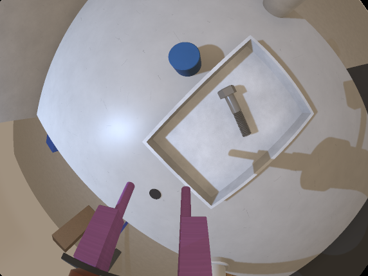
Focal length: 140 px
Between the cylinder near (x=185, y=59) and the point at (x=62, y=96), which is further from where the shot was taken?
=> I'd go with the point at (x=62, y=96).
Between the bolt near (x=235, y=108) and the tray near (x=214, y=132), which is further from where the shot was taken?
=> I'd go with the tray.
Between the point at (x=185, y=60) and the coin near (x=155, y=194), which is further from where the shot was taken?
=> I'd go with the coin near (x=155, y=194).
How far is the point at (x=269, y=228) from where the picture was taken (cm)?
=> It's roughly 24.4 cm from the lens.
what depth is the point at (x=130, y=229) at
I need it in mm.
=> That's 1477 mm.
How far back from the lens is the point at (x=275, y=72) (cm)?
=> Around 18.4 cm.
